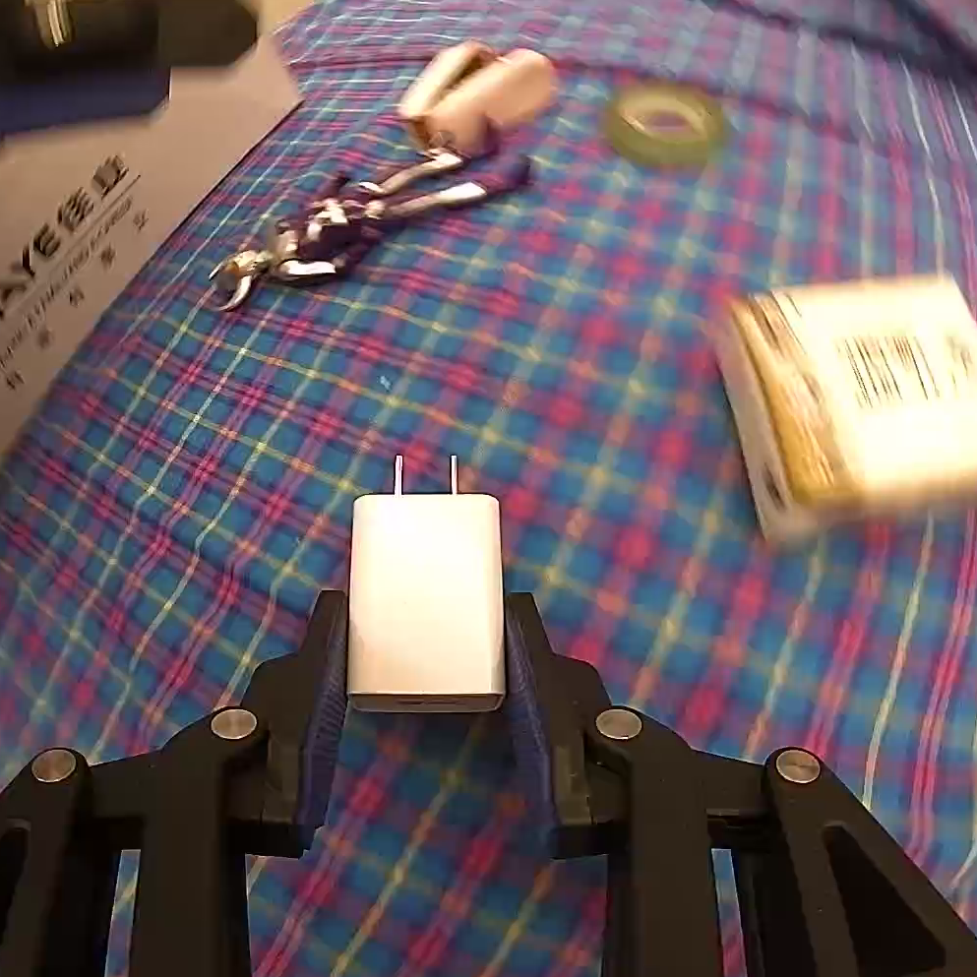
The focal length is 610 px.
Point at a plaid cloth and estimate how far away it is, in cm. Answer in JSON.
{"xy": [621, 671], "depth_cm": 11.9}
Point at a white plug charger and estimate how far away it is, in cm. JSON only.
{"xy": [424, 573], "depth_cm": 11.4}
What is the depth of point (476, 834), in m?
0.110
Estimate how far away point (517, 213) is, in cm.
18.8
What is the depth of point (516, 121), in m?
0.206
